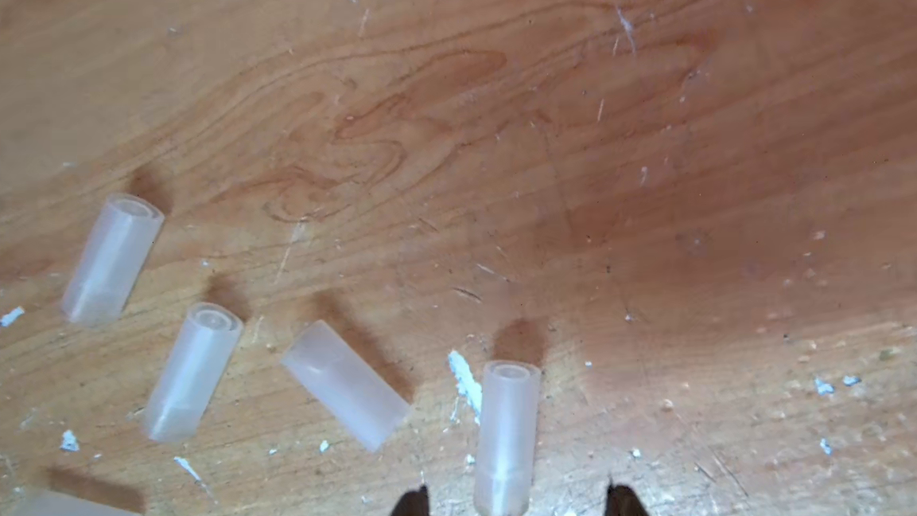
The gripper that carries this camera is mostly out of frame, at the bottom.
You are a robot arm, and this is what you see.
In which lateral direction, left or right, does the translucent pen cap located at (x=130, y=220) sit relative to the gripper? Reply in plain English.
To grasp the translucent pen cap located at (x=130, y=220), the jaws have to slide left.
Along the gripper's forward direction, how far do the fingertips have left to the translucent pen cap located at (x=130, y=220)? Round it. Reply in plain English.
In the gripper's forward direction, the gap from the tips to the translucent pen cap located at (x=130, y=220) measures 0.08 m.
